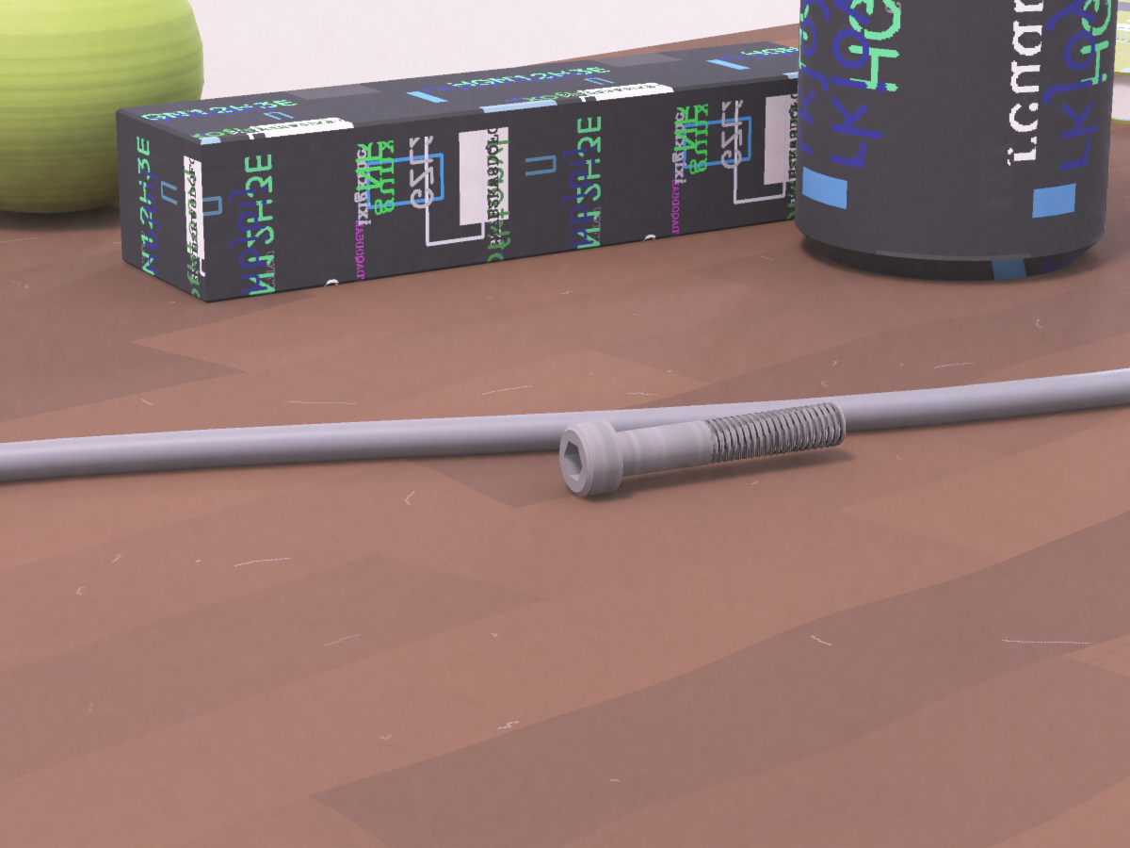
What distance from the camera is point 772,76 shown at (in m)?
0.69

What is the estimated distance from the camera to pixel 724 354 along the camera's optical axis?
583mm

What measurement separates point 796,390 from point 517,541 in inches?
4.06

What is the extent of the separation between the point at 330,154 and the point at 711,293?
88mm

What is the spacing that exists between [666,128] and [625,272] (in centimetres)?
4.3

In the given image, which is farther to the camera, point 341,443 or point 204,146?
point 204,146

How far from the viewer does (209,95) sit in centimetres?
326.1

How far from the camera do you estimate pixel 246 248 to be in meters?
0.62

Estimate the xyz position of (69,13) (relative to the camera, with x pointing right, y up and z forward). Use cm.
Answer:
(-11.4, 9.4, 66.8)

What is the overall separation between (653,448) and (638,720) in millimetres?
102

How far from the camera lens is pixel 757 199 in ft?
2.27

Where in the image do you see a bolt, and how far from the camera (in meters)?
(690, 444), 0.499 meters

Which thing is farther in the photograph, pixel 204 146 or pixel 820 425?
pixel 204 146

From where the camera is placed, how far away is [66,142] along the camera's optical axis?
67.3 centimetres

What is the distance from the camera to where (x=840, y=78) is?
0.64 meters

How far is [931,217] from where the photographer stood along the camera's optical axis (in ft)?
2.08

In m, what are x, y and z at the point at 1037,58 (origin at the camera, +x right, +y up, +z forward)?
(0.102, 0.078, 0.625)

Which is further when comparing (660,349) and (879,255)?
(879,255)
